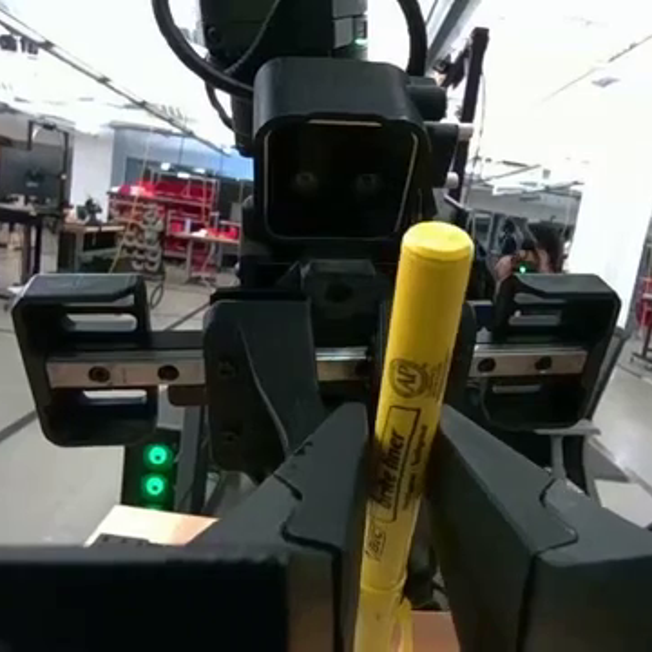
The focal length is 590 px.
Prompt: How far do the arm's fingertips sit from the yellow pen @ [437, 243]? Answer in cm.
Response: The yellow pen @ [437, 243] is located 4.4 cm from the end effector's fingertips.

